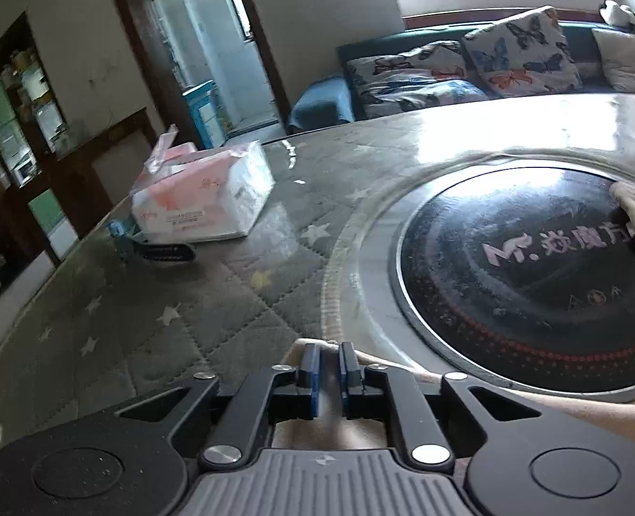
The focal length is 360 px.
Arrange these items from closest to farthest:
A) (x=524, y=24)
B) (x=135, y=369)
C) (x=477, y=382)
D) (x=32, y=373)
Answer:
(x=477, y=382) < (x=135, y=369) < (x=32, y=373) < (x=524, y=24)

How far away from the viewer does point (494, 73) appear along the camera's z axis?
151.1 cm

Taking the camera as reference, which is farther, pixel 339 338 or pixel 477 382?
pixel 339 338

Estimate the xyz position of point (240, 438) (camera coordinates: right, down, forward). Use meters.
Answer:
(-0.016, 0.037, 0.065)

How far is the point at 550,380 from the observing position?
0.132 meters

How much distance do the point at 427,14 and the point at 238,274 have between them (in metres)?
2.351

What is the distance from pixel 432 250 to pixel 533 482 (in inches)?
7.81

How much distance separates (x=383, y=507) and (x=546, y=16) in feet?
7.180

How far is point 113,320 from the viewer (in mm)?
275

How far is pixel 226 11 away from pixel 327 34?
2351 mm

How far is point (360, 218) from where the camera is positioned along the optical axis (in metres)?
0.287

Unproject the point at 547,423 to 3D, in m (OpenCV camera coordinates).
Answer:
(0.047, 0.034, 0.057)

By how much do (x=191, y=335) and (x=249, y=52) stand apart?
403.4 cm

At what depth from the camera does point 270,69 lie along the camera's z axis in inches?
74.48

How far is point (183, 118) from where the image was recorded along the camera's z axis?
2.255 m

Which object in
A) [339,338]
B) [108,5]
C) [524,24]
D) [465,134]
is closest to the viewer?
[339,338]

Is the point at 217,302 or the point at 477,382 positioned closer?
the point at 477,382

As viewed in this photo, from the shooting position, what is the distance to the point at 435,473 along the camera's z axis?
51 millimetres

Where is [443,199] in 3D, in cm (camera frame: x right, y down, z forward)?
(10.3, -4.8, 27.8)

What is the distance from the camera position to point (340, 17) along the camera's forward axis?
167.2 centimetres

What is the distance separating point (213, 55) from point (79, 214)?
2.453 metres

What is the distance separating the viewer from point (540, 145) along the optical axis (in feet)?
0.994

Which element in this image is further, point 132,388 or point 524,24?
point 524,24
